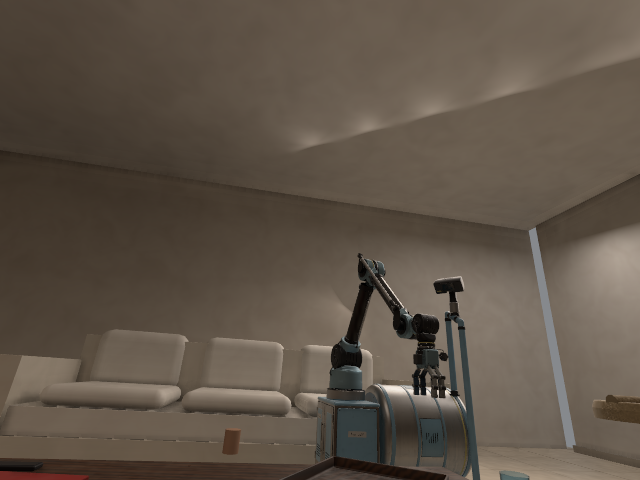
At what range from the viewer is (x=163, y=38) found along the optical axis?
9.253ft

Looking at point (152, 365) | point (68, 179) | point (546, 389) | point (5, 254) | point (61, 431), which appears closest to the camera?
point (61, 431)

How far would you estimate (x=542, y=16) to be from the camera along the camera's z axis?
8.099 ft

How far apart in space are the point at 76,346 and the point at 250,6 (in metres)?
3.937

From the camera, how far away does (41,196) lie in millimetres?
4403

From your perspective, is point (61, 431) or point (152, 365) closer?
point (61, 431)

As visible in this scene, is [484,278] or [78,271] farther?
[484,278]

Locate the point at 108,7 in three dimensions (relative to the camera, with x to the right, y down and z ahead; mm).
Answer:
(-1596, -1755, 2602)

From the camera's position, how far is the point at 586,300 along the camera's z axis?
4592mm

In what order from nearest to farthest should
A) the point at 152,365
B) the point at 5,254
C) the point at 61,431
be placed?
the point at 61,431 < the point at 152,365 < the point at 5,254

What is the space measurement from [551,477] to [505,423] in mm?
1620

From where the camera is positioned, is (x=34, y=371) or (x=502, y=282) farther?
(x=502, y=282)

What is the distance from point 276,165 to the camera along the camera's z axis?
14.585 ft

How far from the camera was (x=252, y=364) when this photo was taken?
9.826 ft

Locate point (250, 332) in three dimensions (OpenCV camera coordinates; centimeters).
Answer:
(-87.5, 116.5, 434.1)

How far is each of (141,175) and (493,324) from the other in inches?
215.12

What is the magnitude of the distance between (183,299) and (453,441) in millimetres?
3571

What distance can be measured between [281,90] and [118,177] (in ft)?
9.300

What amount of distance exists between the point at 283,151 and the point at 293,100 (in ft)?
2.815

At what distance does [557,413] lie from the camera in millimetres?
4789

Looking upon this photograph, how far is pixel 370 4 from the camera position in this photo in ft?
8.081

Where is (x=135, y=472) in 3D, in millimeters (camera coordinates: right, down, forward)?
(-538, 678, 1005)

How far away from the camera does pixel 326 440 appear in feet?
5.395
